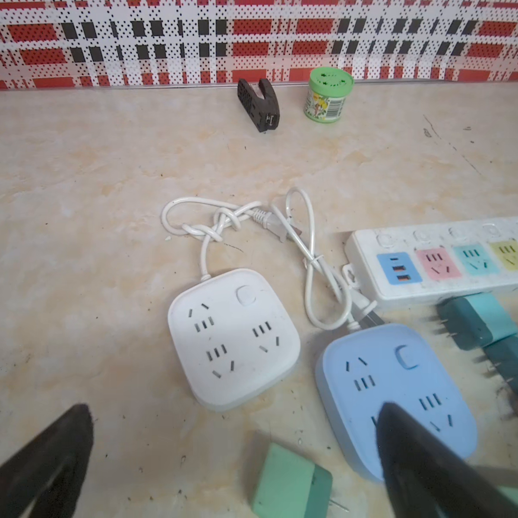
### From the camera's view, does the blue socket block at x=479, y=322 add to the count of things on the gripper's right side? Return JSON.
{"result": "yes"}

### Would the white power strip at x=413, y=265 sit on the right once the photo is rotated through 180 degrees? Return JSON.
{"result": "no"}

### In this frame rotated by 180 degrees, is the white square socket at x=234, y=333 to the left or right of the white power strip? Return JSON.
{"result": "right"}

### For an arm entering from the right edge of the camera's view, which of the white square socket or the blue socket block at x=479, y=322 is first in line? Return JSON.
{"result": "the blue socket block"}

